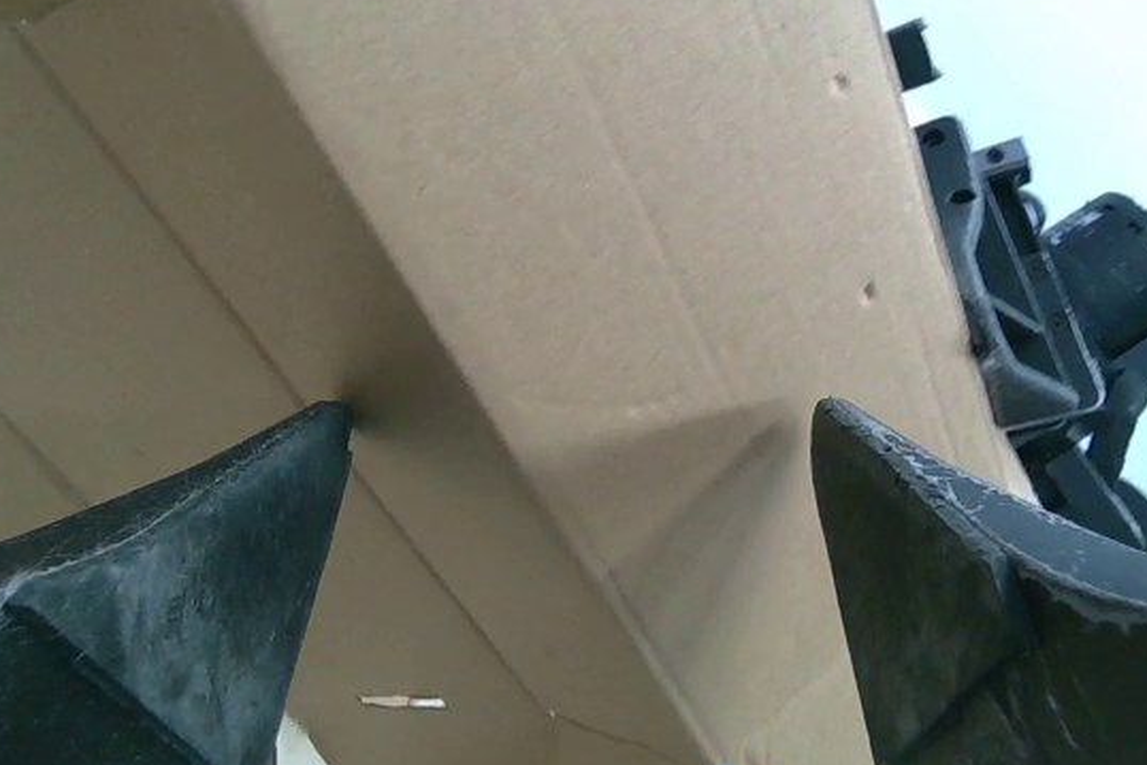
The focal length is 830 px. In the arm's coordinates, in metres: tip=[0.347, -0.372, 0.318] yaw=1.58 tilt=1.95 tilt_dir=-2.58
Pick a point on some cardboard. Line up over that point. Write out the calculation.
Cardboard: at (502, 143)
Where the gripper would land: (579, 419)
Gap right in the image ~ -0.044 m
Gap up in the image ~ -0.028 m (measured parallel to the ground, though from here the point appears above the landing spot)
Image right, in the arm's axes = (cos(yaw), sin(yaw)) = (cos(1.58), sin(1.58)) = (-0.009, 1.000)
Image up, in the arm's axes = (-sin(yaw), cos(yaw)) = (-1.000, -0.009)
Move = gap right * image right + gap up * image up = -0.044 * (-0.009, 1.000) + (-0.028) * (-1.000, -0.009) = (0.028, -0.044) m
Goal = tip + move = (0.347, -0.372) + (0.028, -0.044) = (0.375, -0.416) m
Distance to move = sqrt(0.028**2 + (-0.044)**2) = 0.052 m
Lined up before moving (within 0.02 m)? 0.052 >= 0.02, so no
